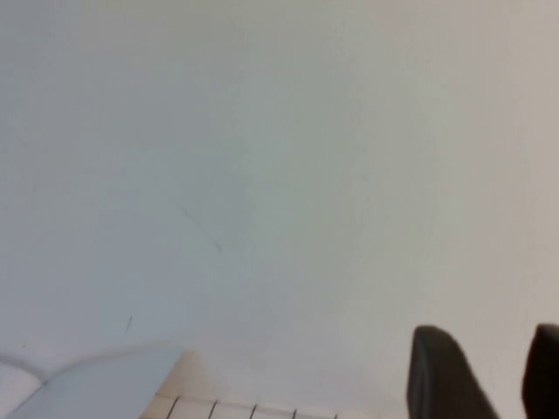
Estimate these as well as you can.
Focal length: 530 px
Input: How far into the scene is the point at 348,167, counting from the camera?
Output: 0.535 meters.
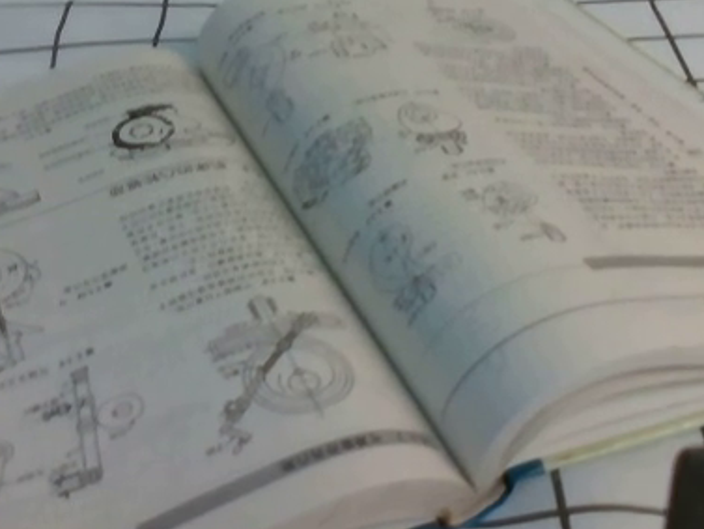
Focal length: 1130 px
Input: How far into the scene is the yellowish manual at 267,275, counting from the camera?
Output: 0.365 meters.
